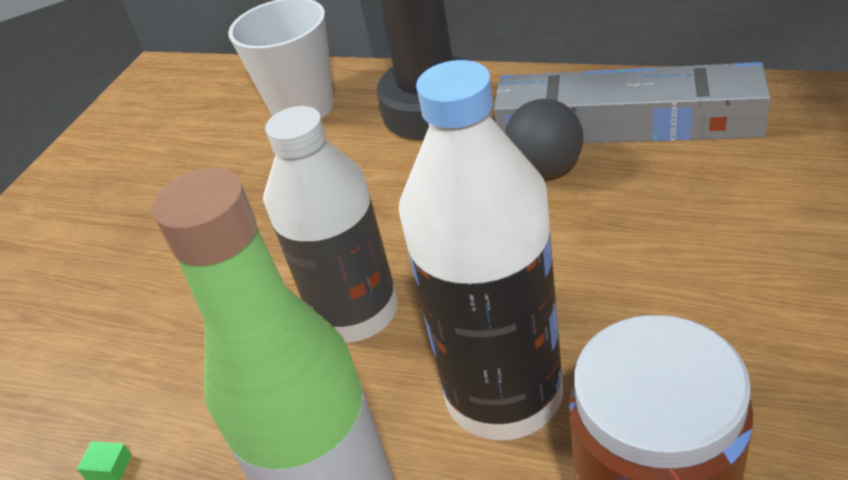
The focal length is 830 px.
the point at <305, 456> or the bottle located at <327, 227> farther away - the bottle located at <327, 227>
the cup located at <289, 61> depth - 26.0 inches
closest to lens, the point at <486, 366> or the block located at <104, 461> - the point at <486, 366>
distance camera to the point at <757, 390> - 17.7 inches
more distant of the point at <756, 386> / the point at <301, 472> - the point at <756, 386>
